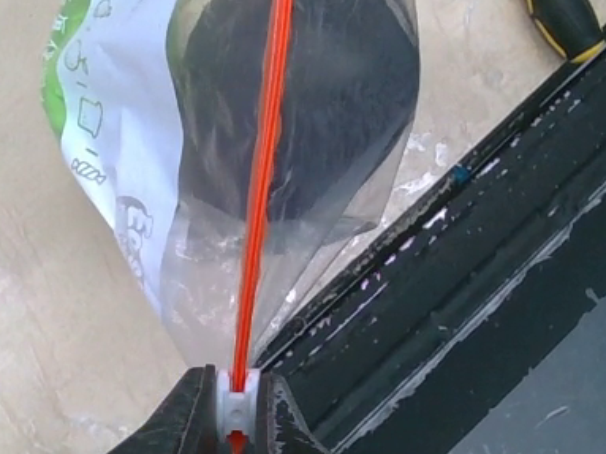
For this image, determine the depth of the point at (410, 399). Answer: 393 millimetres
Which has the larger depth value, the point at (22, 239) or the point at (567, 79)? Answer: The point at (567, 79)
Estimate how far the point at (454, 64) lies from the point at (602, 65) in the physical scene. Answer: 99 millimetres
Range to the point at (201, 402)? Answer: 117 millimetres
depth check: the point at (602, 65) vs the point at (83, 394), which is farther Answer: The point at (602, 65)
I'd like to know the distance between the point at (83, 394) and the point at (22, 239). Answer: 87 millimetres
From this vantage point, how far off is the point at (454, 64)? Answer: 414 millimetres
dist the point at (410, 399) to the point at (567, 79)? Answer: 218 millimetres
